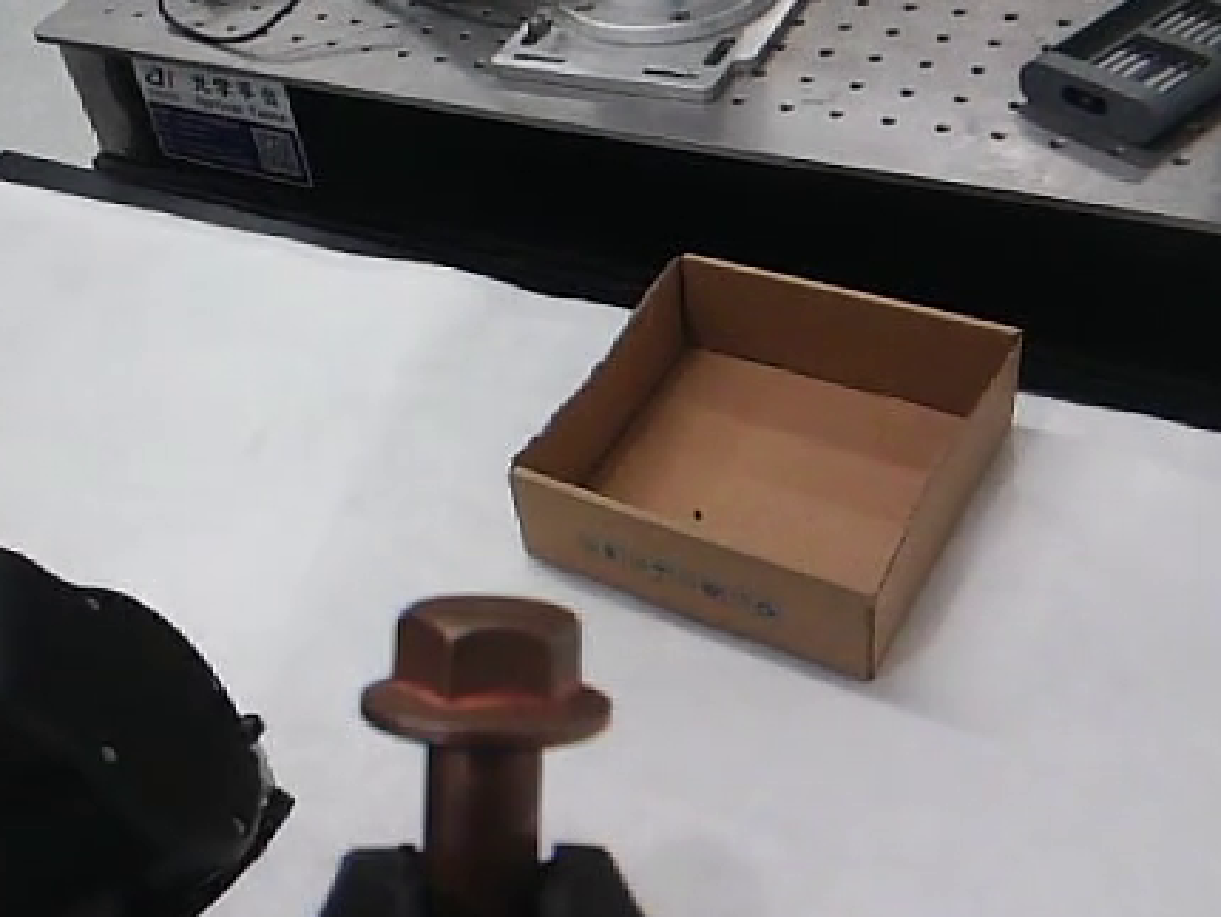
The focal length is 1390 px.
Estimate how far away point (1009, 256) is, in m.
0.614
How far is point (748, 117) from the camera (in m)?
0.662
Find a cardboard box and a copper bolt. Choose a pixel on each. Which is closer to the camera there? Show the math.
Cardboard box: at (779, 444), depth ≈ 58.9 cm
Copper bolt: at (489, 691), depth ≈ 10.4 cm
Depths: 10.4 < 58.9
Closer: copper bolt
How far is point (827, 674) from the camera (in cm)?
51.4
